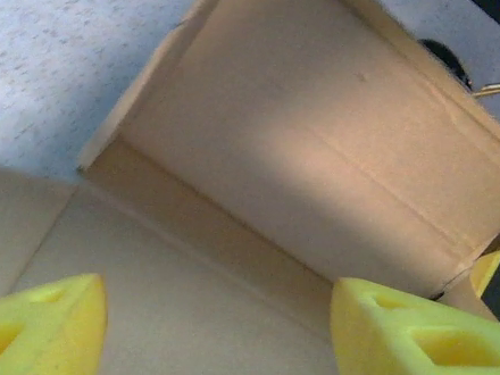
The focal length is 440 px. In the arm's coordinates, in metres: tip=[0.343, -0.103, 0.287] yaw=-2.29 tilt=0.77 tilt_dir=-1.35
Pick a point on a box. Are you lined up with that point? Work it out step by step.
Box: pixel (292, 149)
Where the gripper would land if lowered vertically: (41, 223)
Offset right in the picture ≈ 0.127 m
Offset up in the picture ≈ 0.050 m
Picture right, in the arm's axes = (cos(yaw), sin(yaw)) = (cos(-2.29), sin(-2.29)) = (-0.659, -0.752)
Picture up, in the arm's axes = (-sin(yaw), cos(yaw)) = (0.752, -0.659)
Move = offset right × picture right + offset up × picture up = 0.127 × (-0.659, -0.752) + 0.050 × (0.752, -0.659) = (-0.046, -0.128) m
Target = tip + move = (0.343, -0.103) + (-0.046, -0.128) = (0.297, -0.231) m
Length of the move = √((-0.046)² + (-0.128)²) = 0.136 m
Lined up (within 0.02 m)? 0.136 ≥ 0.02, so no
